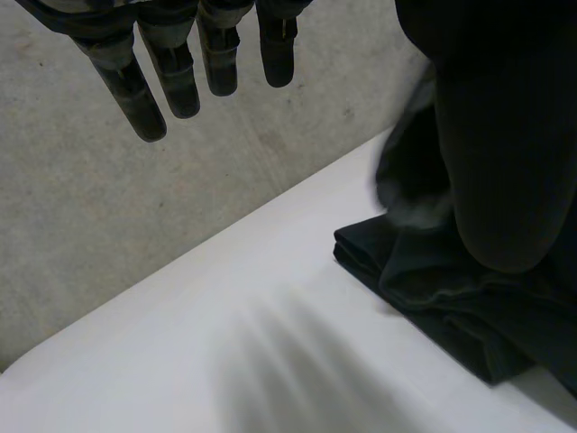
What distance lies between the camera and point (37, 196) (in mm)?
561

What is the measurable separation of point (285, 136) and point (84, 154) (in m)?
0.358

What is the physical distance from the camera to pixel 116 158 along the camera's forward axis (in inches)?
23.49

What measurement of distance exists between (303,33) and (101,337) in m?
0.638

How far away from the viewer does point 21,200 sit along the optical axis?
0.554 meters

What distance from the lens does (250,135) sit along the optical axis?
678mm

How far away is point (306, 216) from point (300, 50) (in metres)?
0.342

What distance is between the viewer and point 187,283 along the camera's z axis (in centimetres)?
56.2

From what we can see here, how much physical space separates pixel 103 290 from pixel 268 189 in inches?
13.84

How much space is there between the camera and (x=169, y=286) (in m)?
0.575

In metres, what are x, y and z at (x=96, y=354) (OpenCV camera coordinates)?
(-0.263, 0.185, 0.480)

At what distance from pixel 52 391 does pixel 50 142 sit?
1.201 feet

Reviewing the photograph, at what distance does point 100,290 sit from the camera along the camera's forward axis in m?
0.620

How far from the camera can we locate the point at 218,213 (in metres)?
0.679

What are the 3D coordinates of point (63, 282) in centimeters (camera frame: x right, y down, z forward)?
(-38.3, 10.8, 59.6)

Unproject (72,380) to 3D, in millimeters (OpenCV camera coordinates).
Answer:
(-278, 206, 449)

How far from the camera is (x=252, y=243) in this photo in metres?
0.585

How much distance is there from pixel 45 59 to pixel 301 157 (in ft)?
1.497
